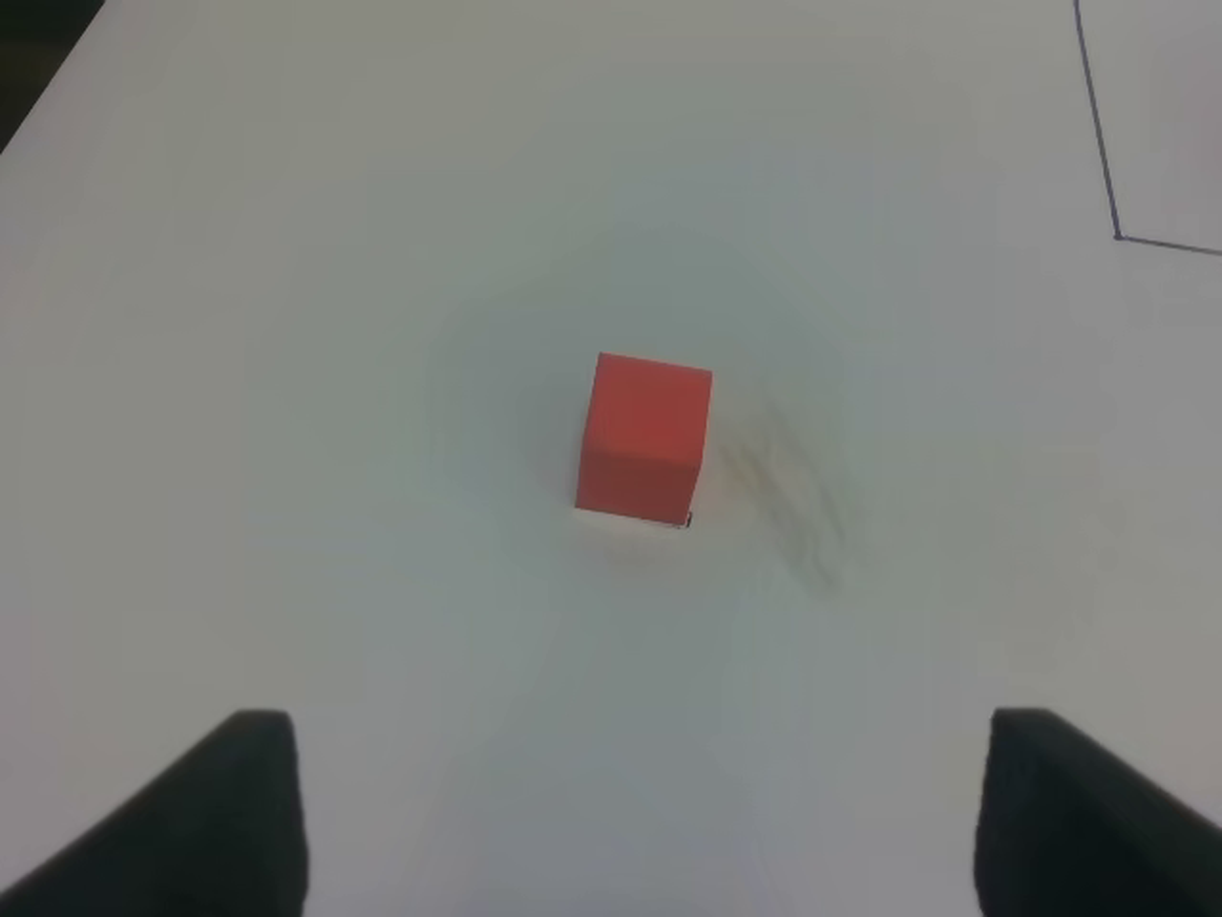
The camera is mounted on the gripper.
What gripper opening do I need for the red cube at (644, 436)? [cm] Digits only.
3.8

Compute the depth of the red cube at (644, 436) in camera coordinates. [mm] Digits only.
361

